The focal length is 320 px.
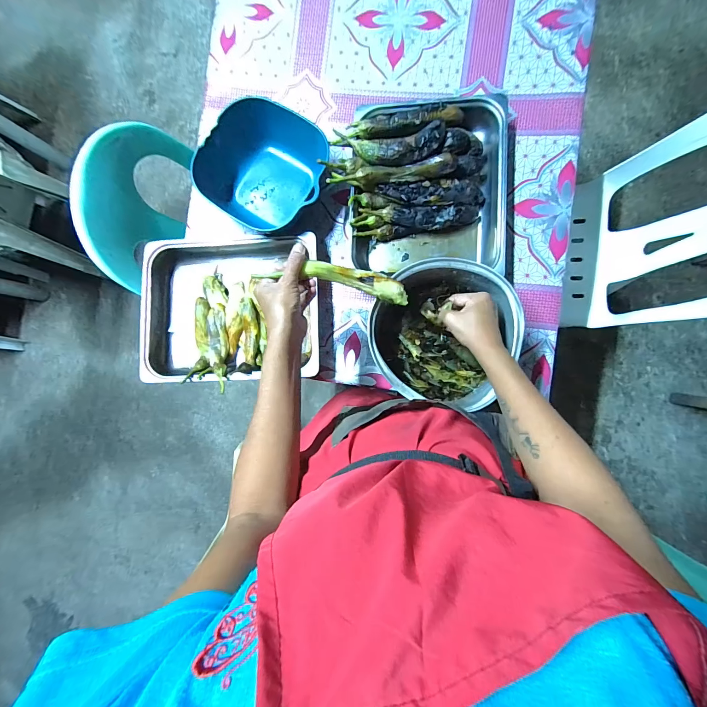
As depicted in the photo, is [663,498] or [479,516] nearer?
[479,516]

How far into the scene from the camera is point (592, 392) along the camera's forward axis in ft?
4.111

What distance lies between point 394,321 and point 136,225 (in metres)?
0.587

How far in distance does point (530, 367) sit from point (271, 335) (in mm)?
447

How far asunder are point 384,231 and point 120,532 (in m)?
1.775

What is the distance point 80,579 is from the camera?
1.477 m

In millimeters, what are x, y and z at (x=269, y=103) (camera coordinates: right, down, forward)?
(-146, -433, 555)

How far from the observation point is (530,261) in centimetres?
56.6

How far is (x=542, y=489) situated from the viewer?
340 millimetres

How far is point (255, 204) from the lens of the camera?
0.626 metres

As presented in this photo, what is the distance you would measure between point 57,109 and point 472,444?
2.269 metres

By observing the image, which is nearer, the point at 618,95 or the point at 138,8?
the point at 618,95

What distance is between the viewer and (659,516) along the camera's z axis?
1174 mm

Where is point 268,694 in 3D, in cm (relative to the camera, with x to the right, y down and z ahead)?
(-3.2, 12.9, 12.1)

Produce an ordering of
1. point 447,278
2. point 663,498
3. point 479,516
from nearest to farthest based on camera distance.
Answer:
point 479,516 → point 447,278 → point 663,498

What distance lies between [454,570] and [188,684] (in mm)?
127

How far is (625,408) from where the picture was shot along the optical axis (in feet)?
3.970

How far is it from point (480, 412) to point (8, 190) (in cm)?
143.4

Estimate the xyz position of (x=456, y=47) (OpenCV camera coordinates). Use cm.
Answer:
(19.3, -57.4, 60.1)

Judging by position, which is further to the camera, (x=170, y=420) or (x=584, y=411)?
(x=170, y=420)

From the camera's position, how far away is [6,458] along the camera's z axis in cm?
157.6

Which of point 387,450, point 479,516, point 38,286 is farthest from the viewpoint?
point 38,286

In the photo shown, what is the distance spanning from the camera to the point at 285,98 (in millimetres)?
628
